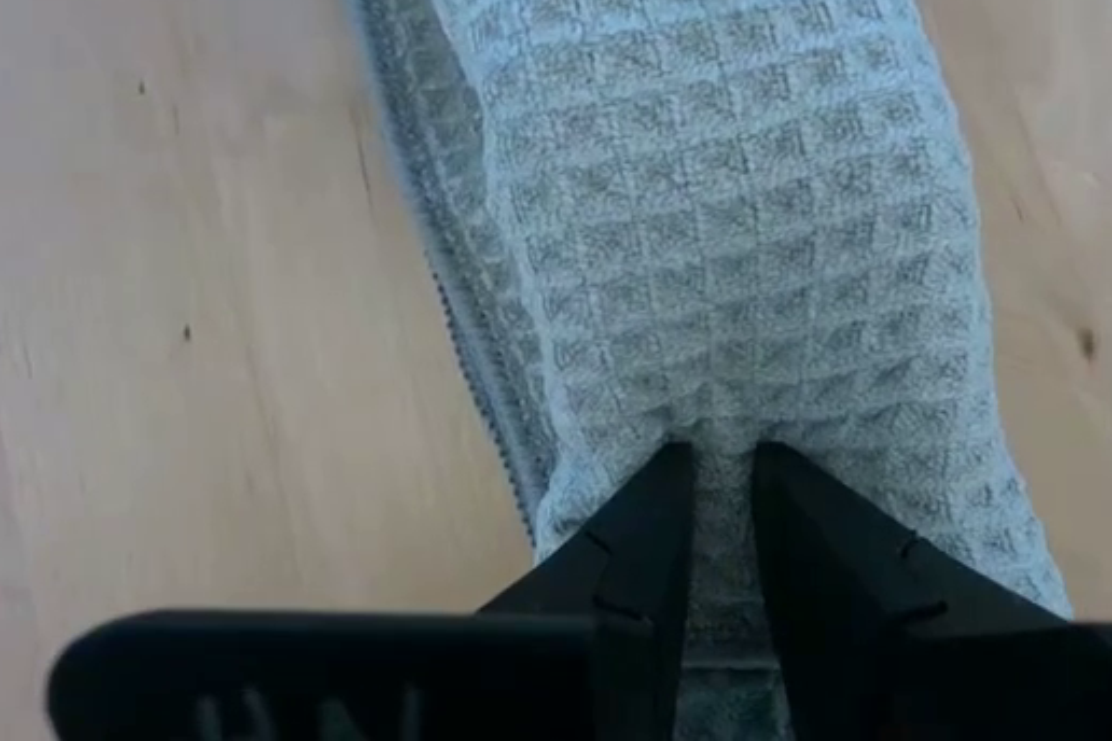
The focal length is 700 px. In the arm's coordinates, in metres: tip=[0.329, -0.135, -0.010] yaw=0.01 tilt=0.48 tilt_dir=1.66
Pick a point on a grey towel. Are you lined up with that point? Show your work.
Grey towel: at (675, 136)
Going straight down, the gripper lands at: (723, 481)
Error right in the image: about -0.007 m
Error up in the image: about 0.047 m
Image right, in the arm's axes = (cos(yaw), sin(yaw)) = (cos(0.01), sin(0.01)) = (1.000, 0.010)
Image up, in the arm's axes = (-sin(yaw), cos(yaw)) = (-0.010, 1.000)
Move = error right * image right + error up * image up = -0.007 * (1.000, 0.010) + 0.047 * (-0.010, 1.000) = (-0.007, 0.047) m
Target = tip + move = (0.329, -0.135) + (-0.007, 0.047) = (0.322, -0.088) m
Distance to move = sqrt((-0.007)^2 + 0.047^2) = 0.048 m
Lined up (within 0.02 m)? 0.048 >= 0.02, so no
